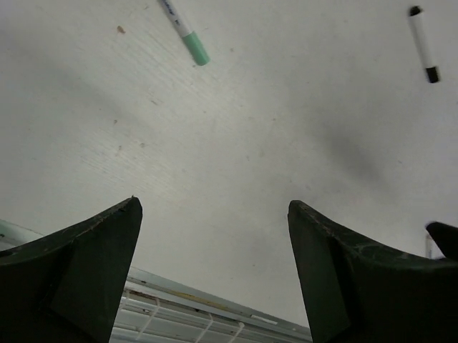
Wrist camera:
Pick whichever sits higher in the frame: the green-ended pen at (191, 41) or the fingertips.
In the frame, the green-ended pen at (191, 41) appears higher than the fingertips.

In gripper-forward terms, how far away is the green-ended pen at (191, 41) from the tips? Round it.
I'd say 7in.

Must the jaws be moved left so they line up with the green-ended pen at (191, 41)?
Yes

